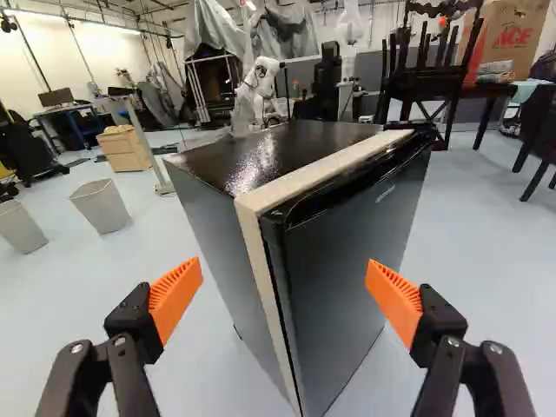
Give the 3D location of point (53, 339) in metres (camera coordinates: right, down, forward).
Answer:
(-1.190, 0.615, 1.004)

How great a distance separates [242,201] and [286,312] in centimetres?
18.3

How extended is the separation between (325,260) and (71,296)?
1.710 meters

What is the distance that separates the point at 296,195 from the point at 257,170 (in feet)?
0.376

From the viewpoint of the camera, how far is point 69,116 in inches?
183.58

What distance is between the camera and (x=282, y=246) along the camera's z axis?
237mm

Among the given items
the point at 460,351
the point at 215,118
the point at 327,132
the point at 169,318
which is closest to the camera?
the point at 460,351

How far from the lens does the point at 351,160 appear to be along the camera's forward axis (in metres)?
0.340

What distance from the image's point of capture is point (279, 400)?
0.741 metres

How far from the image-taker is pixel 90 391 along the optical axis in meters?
0.095

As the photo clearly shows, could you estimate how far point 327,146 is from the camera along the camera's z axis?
1.385 feet

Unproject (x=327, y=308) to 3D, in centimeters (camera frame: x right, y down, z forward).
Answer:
(7.6, 16.7, 38.3)

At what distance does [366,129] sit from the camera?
1.673 feet

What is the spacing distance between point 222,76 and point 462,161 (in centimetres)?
526.4

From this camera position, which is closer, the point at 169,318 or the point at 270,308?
the point at 169,318

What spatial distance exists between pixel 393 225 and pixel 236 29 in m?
5.762

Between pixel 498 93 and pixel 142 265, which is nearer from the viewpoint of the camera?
pixel 142 265

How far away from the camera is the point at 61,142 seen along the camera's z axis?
5353 mm

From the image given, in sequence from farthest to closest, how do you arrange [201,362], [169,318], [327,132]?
[201,362] > [327,132] > [169,318]

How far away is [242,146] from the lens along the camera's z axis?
493mm

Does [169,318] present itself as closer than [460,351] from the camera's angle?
No

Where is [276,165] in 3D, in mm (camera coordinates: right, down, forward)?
(-17, -91, 356)

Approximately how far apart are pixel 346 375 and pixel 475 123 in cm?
429.2
